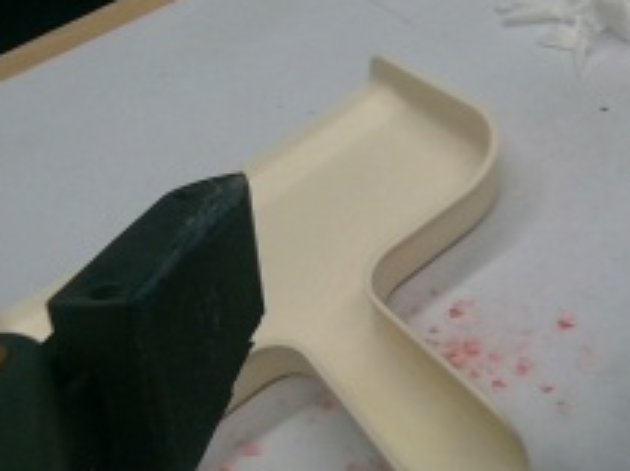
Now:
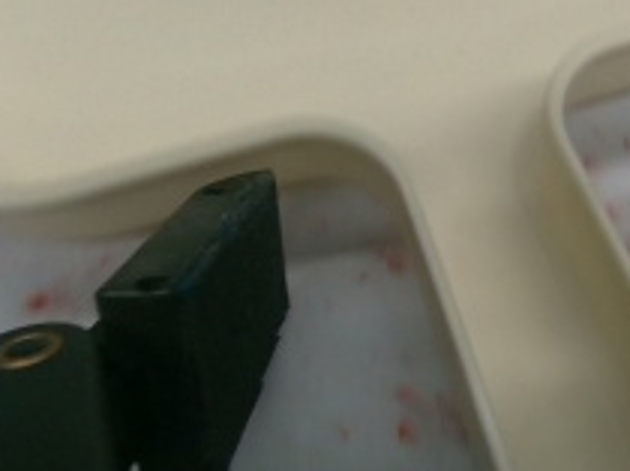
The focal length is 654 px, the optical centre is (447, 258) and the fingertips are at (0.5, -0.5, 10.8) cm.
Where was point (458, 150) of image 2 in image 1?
[338, 333]
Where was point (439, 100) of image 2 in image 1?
[323, 312]
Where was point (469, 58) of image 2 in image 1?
[333, 284]
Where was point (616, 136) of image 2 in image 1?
[426, 291]
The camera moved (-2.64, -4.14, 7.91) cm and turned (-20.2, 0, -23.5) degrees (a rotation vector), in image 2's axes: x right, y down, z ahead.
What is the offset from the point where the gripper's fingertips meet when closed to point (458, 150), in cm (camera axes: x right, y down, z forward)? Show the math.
Same point in image 1: (338, 333)
Lens distortion: small
Corrected for the turn = (338, 333) rotated by (20.2, 0, 23.5) degrees = (361, 53)
Parallax in x = 361 - 458 = -97 px
Pixels from centre = 361 - 447 = -86 px
Depth = (focal length · move right - pixels from centre · move ahead) / parallax = (654 · (-2.64) - (-86) · 7.91) / (-97) = (-1726.56 - (-680.26)) / (-97) = -1046.3 / (-97) = 10.8 cm
Right of the camera = (x - centre x) · depth / focal length = (458 - 447) · 10.8 / 654 = 0.2 cm
Down from the camera = (y - centre y) · depth / focal length = (150 - 258) · 10.8 / 654 = -1.8 cm
From the fingertips = (right, down, depth) - fingertips = (0.2, -1.8, 10.8) - (0.5, -0.5, 10.8) = (-0.3, -1.3, 0.0) cm
Between the fingers? maybe
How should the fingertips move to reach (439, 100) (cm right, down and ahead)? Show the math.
Same point in image 1: (323, 312)
Lens distortion: small
Corrected for the turn = (323, 312) rotated by (20.2, 0, 23.5) degrees = (354, 26)
Parallax in x = 354 - 439 = -85 px
Pixels from centre = 354 - 447 = -93 px
Depth = (focal length · move right - pixels from centre · move ahead) / parallax = (654 · (-2.64) - (-93) · 7.91) / (-85) = (-1726.56 - (-735.63)) / (-85) = -990.93 / (-85) = 11.7 cm
Right of the camera = (x - centre x) · depth / focal length = (439 - 447) · 11.7 / 654 = -0.1 cm
Down from the camera = (y - centre y) · depth / focal length = (100 - 258) · 11.7 / 654 = -2.8 cm
From the fingertips = (right, down, depth) - fingertips = (-0.1, -2.8, 11.7) - (0.5, -0.5, 10.8) = (-0.6, -2.3, 0.9) cm
Between the fingers? no
